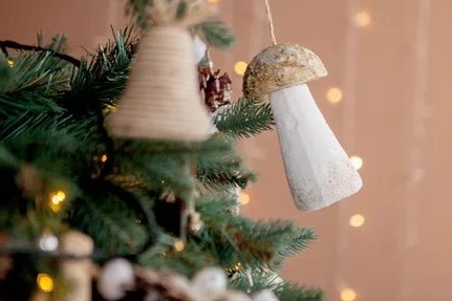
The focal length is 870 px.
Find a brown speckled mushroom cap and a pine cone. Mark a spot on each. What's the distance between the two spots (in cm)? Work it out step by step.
Brown speckled mushroom cap: pixel (281, 69), depth: about 54.5 cm
Pine cone: pixel (214, 87), depth: about 54.1 cm
Difference in the image plane: about 4.3 cm
Depth difference = 54.5 - 54.1 = 0.4 cm
Straight-line distance = sqrt(difference in the image plane^2 + depth difference^2) = sqrt(4.3^2 + 0.4^2) = 4.3 cm
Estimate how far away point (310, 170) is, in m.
0.545
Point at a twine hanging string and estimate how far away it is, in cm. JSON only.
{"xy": [266, 1], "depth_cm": 59.0}
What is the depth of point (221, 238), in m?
0.454
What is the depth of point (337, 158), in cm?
55.0
